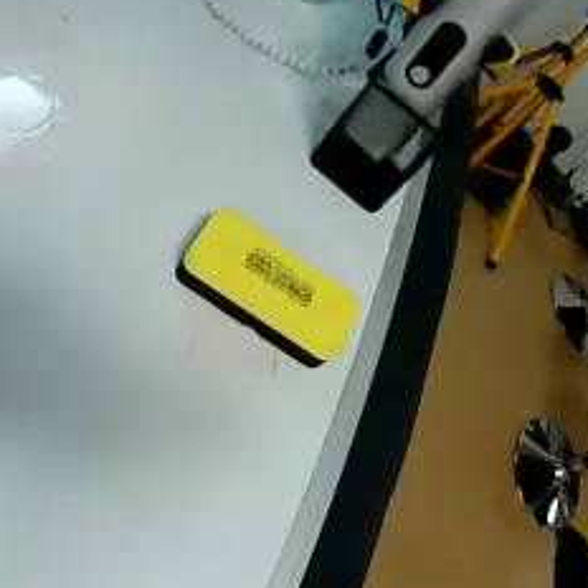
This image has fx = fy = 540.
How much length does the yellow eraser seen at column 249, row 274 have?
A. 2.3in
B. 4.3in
B. 4.3in
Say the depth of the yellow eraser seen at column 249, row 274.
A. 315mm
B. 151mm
A. 315mm
